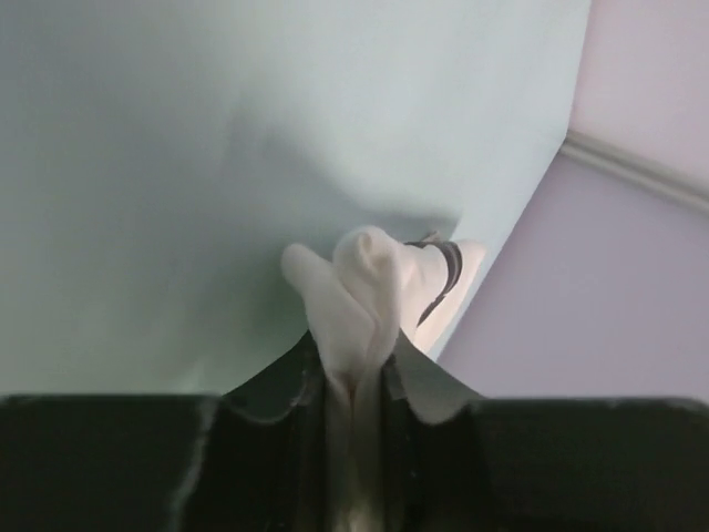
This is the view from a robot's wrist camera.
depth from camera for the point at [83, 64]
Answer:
6.3 centimetres
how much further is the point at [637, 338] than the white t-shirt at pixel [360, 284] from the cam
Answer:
46.7 centimetres
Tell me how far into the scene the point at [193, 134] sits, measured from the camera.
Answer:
8.5 centimetres
